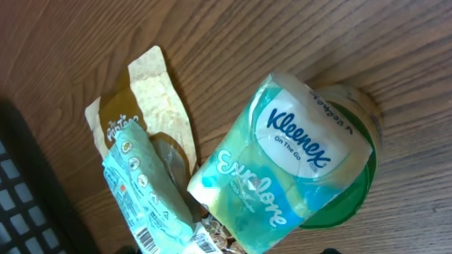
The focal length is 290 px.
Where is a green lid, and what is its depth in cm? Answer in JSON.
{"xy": [341, 209], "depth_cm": 14.3}
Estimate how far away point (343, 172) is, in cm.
11.2
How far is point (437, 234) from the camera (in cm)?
20.6
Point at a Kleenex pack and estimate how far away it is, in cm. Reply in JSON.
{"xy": [288, 159], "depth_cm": 11.7}
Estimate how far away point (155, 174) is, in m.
0.261
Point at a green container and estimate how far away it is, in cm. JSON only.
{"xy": [349, 100], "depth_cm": 15.9}
